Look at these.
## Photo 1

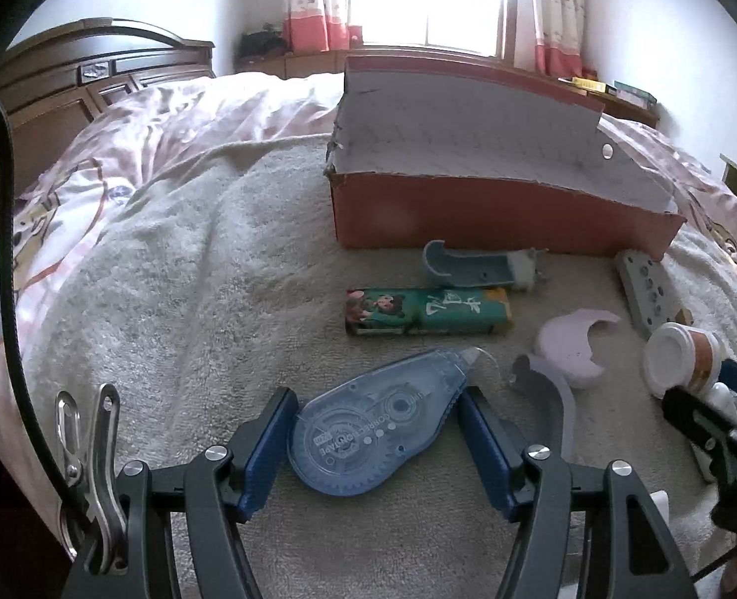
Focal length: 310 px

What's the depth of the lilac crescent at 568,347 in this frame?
11.9 cm
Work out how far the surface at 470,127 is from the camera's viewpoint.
26.1 cm
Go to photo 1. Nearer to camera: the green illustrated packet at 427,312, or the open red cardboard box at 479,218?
The green illustrated packet
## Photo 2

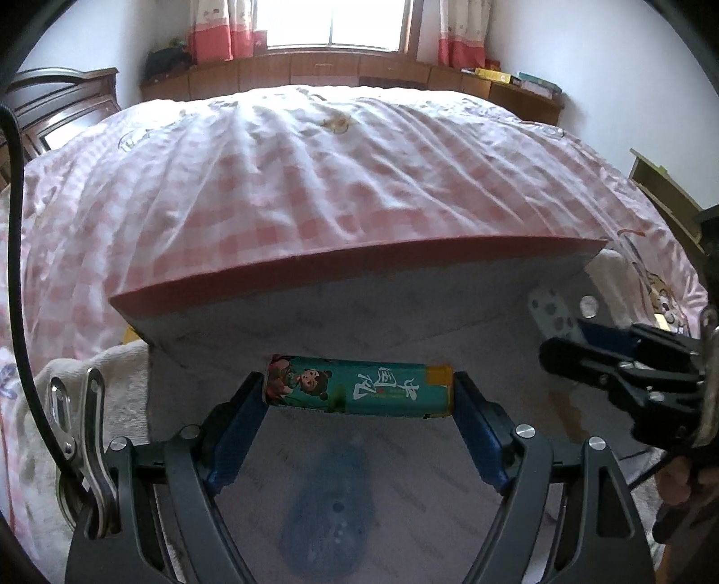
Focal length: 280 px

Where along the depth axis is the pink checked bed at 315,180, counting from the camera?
24.6 cm
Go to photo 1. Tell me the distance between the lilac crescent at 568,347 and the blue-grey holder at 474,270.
6.1 cm
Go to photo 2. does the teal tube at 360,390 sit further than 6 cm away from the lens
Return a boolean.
True
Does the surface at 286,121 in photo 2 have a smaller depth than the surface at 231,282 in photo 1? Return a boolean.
False
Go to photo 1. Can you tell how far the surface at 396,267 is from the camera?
16.4 cm
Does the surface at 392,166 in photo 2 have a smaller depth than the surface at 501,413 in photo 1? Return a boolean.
False
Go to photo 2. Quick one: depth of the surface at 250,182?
23.3 cm
